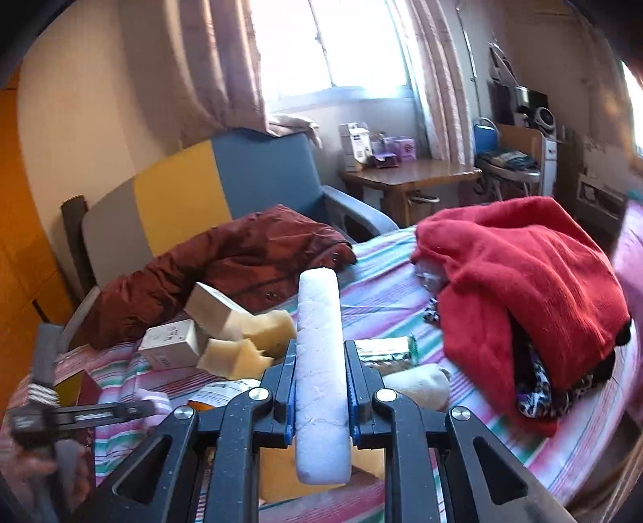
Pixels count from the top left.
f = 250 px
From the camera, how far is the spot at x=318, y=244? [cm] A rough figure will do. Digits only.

42

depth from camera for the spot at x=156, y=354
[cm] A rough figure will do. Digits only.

29

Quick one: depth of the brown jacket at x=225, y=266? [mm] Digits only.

398

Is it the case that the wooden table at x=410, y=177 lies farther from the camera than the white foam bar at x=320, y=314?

Yes

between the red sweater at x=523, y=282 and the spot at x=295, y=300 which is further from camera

spot at x=295, y=300

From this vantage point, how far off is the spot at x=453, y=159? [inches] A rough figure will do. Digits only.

42

